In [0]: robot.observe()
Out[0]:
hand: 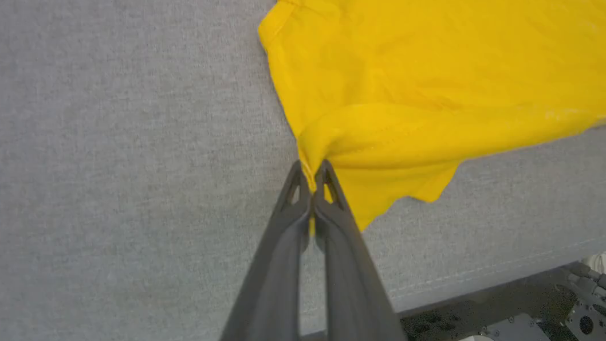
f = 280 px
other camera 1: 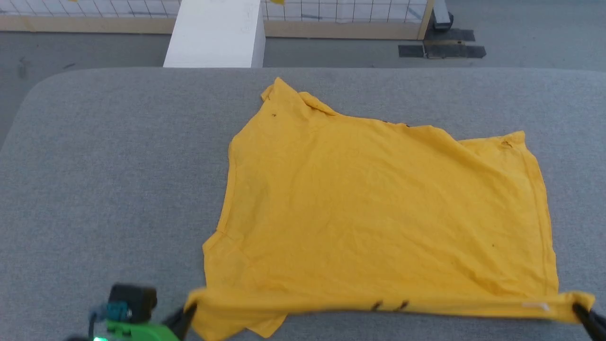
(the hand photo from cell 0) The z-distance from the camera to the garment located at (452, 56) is 186 mm.
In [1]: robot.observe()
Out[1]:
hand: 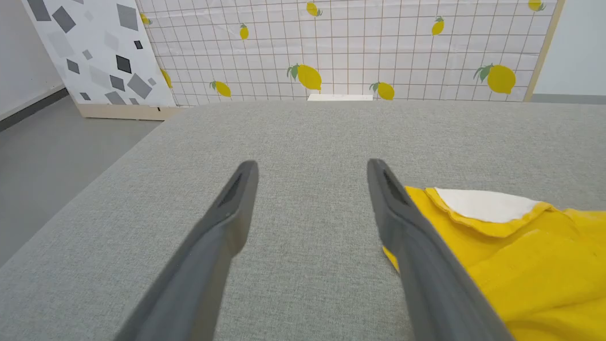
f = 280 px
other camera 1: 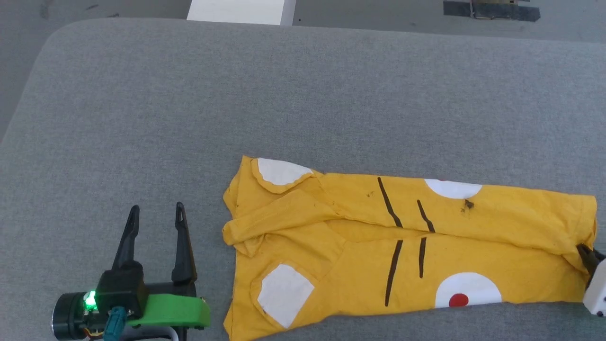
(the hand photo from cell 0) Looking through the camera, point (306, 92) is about 167 mm away.
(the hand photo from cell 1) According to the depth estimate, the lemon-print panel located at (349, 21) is 780 mm from the camera.
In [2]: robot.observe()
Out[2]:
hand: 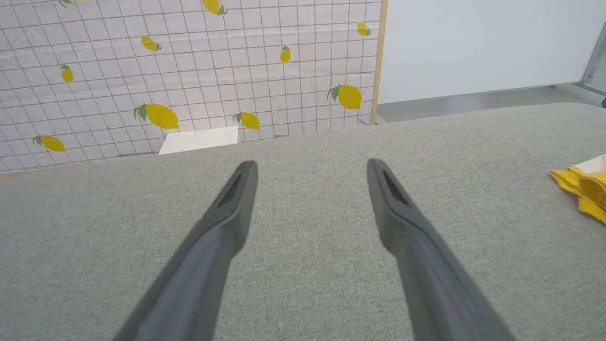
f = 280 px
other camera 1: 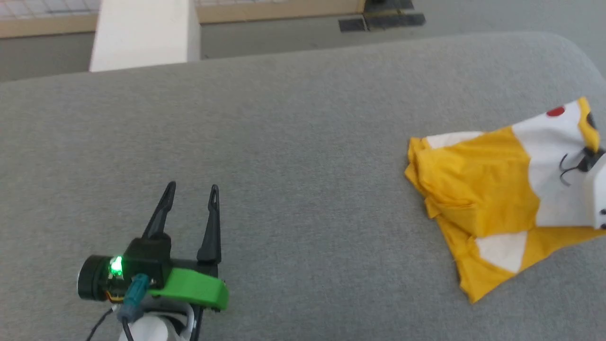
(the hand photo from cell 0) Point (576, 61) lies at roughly 200 mm from the camera.
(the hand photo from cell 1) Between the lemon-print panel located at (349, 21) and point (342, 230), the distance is 737 mm.
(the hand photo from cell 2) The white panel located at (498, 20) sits 1025 mm from the camera.
